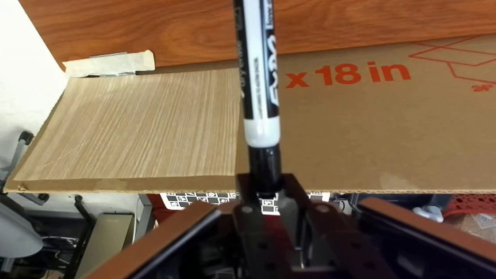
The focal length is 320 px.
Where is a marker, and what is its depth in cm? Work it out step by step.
Position in the image: (255, 69)
Opposite edges: (241, 99), (277, 96)
Size in pixels = √((277 - 241)² + (99 - 96)²) = 36 px
Real size ≈ 1.6 cm
Depth = focal length · real size / size in pixels = 320 · 1.6 / 36 = 14.2 cm
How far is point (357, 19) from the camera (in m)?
0.31
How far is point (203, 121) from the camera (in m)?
0.32
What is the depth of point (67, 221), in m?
2.11
